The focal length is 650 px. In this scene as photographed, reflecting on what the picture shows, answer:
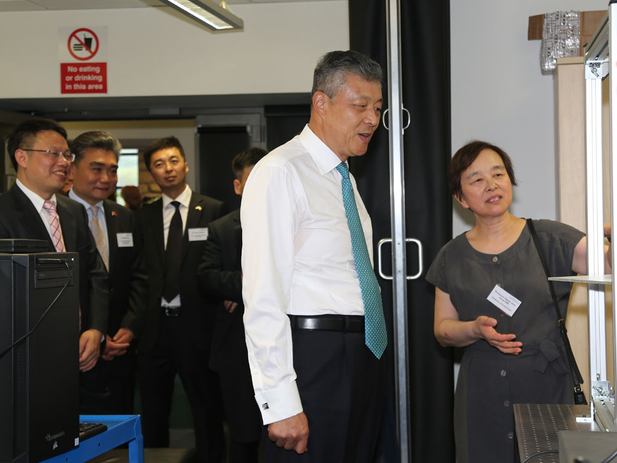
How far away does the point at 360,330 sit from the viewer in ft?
5.83

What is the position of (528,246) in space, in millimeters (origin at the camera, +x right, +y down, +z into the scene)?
(755, 51, 2204)

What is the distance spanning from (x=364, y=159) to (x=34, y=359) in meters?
1.93

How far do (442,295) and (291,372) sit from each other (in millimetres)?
919

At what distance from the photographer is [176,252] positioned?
12.7 feet

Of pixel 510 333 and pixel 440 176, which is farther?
pixel 440 176

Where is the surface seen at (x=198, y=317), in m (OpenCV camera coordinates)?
(-0.62, 0.49, 3.71)

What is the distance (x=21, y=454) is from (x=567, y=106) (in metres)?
2.83

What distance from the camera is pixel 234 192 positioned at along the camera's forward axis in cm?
522

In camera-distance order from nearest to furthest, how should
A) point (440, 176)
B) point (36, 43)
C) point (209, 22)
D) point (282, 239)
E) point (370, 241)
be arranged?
point (282, 239) → point (370, 241) → point (440, 176) → point (209, 22) → point (36, 43)

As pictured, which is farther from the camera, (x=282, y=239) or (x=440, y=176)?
(x=440, y=176)

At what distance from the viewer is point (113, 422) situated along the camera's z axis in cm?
206

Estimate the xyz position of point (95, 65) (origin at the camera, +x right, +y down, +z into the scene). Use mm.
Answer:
(-1463, -1146, 4570)

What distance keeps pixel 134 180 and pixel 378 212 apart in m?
5.37

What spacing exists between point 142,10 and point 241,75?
0.82 m

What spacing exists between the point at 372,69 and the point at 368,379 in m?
0.89

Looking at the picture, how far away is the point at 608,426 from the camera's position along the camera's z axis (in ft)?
4.56

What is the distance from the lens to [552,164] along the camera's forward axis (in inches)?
144

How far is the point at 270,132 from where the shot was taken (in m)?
5.04

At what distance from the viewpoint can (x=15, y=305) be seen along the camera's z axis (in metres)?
1.57

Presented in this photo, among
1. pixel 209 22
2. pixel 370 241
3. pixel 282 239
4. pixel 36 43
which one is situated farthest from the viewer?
pixel 36 43

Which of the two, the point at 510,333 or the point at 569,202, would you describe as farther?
the point at 569,202

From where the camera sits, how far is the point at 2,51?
4655mm
